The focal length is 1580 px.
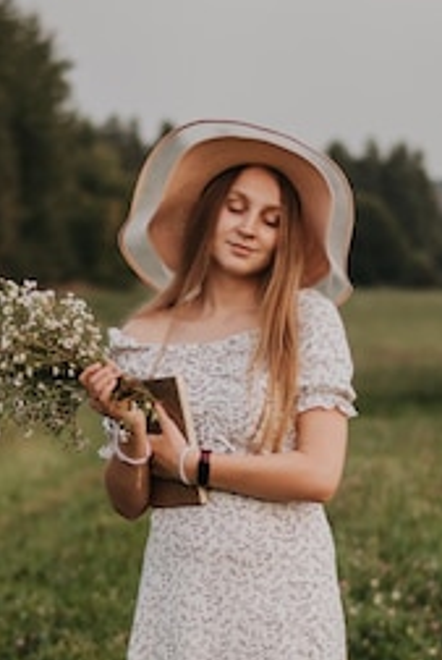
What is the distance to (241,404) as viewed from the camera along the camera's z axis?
4.44 meters

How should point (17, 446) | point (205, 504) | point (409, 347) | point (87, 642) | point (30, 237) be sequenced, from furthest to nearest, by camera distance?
point (30, 237) → point (409, 347) → point (17, 446) → point (87, 642) → point (205, 504)

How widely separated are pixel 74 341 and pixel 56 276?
68818 millimetres

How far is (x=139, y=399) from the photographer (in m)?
4.33

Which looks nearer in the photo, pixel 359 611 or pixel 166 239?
pixel 166 239

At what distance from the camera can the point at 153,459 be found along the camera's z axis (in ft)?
14.3

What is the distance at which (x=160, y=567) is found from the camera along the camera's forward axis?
4451 mm

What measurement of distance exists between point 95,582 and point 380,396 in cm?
1593

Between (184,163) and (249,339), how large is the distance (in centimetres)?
56

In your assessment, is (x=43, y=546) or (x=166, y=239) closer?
(x=166, y=239)

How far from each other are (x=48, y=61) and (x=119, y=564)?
66.5 meters

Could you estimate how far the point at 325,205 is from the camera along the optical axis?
15.2ft

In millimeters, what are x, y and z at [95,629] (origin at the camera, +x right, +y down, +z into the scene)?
(-701, 1664, 8687)

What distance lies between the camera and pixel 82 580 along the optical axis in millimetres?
10100

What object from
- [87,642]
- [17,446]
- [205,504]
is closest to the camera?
[205,504]

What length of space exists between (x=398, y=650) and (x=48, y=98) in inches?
2584

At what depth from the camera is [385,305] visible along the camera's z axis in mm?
76622

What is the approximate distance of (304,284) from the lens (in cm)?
474

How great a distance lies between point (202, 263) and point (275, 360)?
0.43m

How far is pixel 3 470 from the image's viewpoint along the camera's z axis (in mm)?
15453

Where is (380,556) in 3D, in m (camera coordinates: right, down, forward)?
(1.04, 1.47, 10.19)

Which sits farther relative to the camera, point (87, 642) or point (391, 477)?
point (391, 477)

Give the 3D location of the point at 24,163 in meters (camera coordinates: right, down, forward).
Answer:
(-8.51, -7.14, 69.77)
